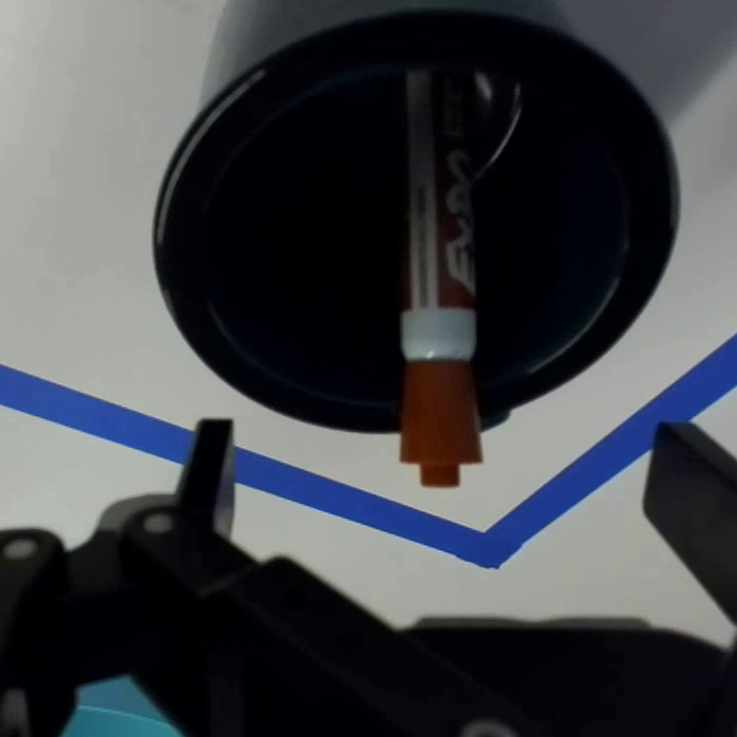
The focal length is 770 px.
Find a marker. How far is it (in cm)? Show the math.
Position in the image: (438, 413)
Opposite edges: (401, 279), (474, 279)
Span in the image = 474 - 401 = 73 px
Real span ≈ 1.6 cm
Depth = focal length * real span / span in the image = 770 * 1.6 / 73 = 16.9 cm
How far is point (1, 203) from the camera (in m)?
0.256
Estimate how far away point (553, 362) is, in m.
0.175
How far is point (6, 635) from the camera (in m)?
0.091
